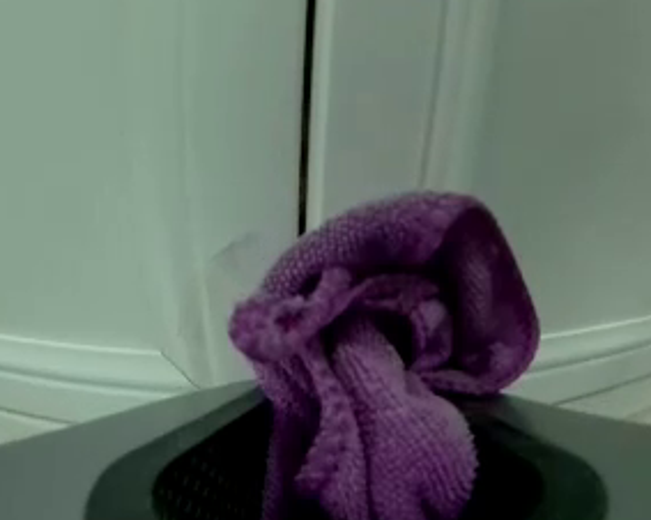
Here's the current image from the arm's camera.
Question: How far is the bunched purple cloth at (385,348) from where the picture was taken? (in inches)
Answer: 3.4 inches.

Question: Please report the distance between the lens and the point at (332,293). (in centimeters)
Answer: 8.6 centimeters.

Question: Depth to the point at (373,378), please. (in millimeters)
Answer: 79 millimeters.

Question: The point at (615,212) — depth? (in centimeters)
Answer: 26.1 centimeters.

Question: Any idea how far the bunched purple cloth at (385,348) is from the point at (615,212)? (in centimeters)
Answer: 31.3 centimeters.

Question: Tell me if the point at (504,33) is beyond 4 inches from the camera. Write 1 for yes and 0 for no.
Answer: 1

